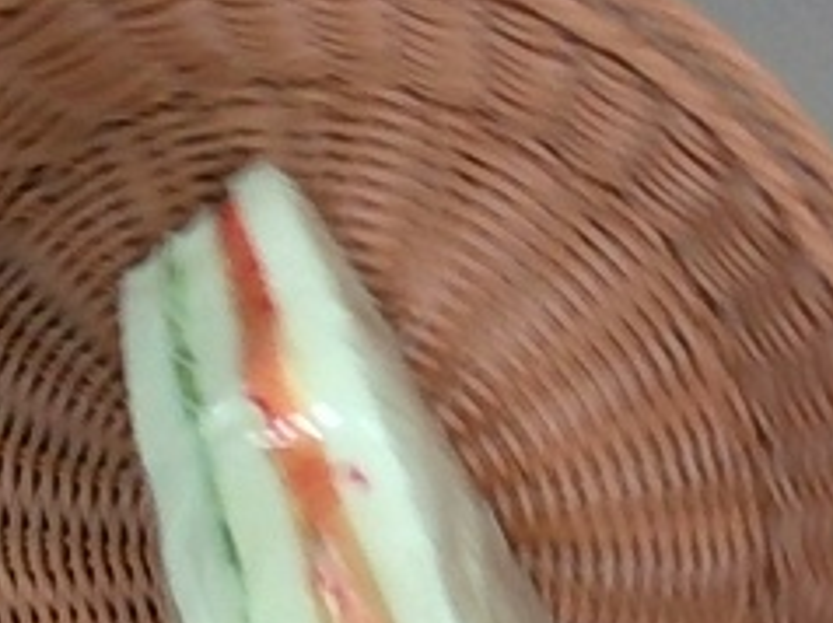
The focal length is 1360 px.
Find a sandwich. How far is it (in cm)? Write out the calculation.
Position in the image: (337, 547)
Endpoints: (180, 618), (459, 463)
Apparent size = sqrt((459 - 180)^2 + (618 - 463)^2) = 319 px
True size: about 6.4 cm
Distance from the camera = focal length * true size / apparent size = 1360 * 6.4 / 319 = 27.3 cm
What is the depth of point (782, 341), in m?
0.313
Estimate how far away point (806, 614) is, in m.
0.324
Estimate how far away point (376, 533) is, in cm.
26.3
